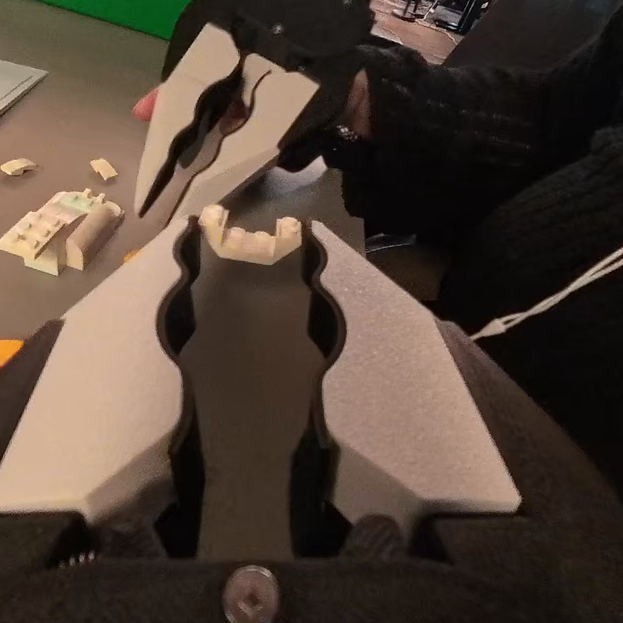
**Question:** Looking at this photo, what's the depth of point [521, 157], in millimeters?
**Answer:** 334 millimeters.

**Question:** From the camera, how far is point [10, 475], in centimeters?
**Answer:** 6.4 centimeters.

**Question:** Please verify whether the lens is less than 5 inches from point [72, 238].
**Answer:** Nope.

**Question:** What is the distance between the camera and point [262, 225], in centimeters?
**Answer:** 27.9 centimeters.

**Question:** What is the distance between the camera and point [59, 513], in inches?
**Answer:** 2.4 inches.

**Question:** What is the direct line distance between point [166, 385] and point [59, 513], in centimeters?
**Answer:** 2.4 centimeters.

